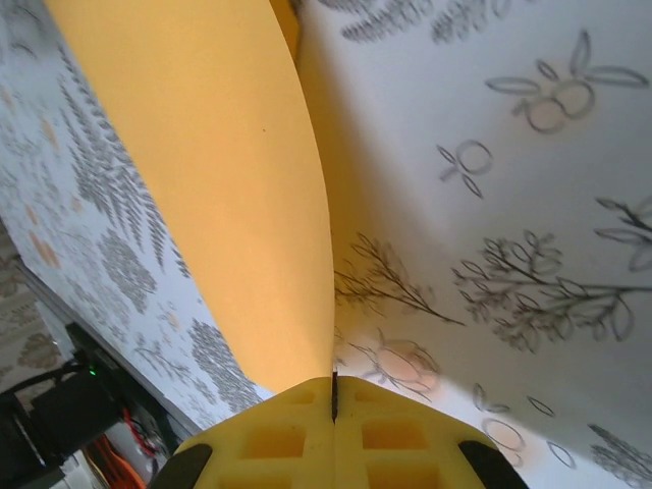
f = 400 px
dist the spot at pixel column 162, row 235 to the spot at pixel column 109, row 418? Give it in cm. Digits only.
28.7
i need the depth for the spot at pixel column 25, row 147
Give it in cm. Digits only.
25.8
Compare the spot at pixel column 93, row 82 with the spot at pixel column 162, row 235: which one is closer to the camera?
spot at pixel column 93, row 82
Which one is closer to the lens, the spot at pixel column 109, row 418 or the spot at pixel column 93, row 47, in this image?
spot at pixel column 93, row 47
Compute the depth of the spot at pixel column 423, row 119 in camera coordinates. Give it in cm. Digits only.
7.1
